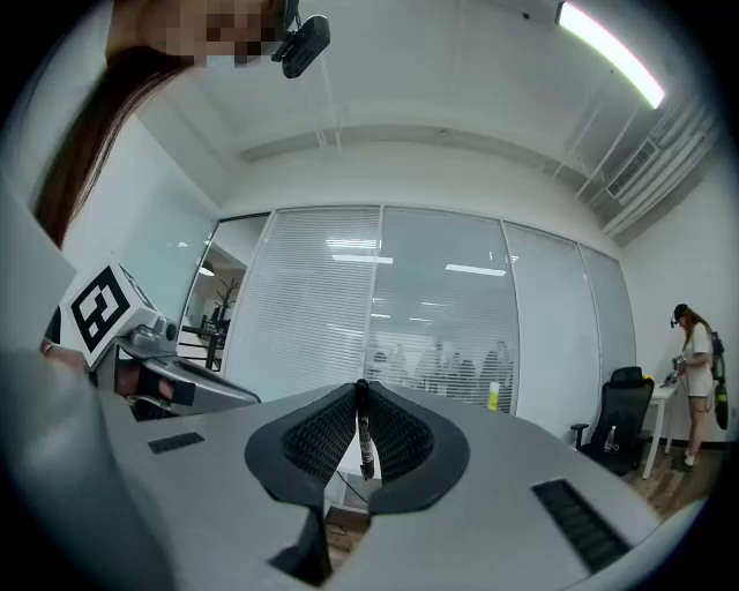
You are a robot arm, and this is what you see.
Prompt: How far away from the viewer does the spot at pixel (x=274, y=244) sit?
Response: 4.7 feet.

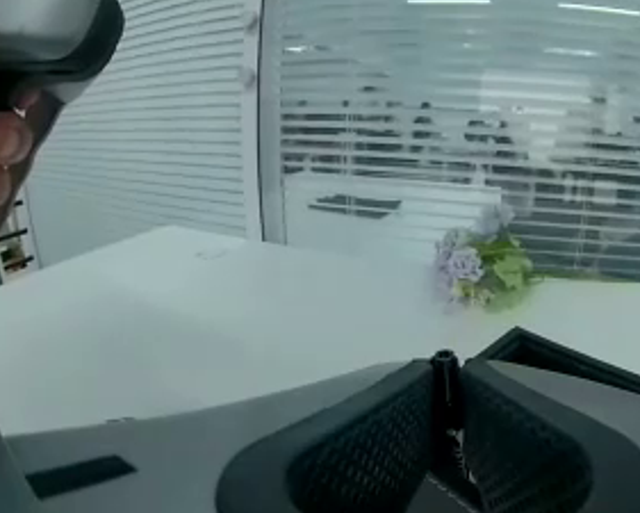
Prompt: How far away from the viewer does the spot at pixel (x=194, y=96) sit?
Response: 2.1 feet.

